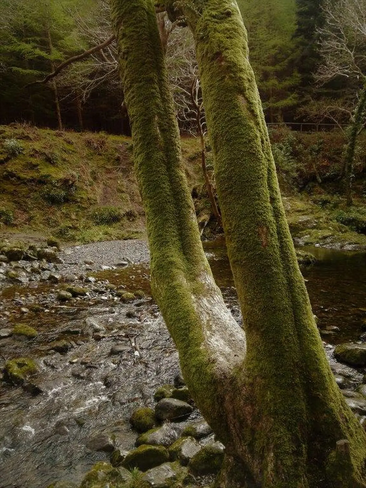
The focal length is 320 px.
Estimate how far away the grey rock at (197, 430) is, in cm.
307.4
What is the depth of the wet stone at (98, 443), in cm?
312.5
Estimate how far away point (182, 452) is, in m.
2.758
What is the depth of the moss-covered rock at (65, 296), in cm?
746.1
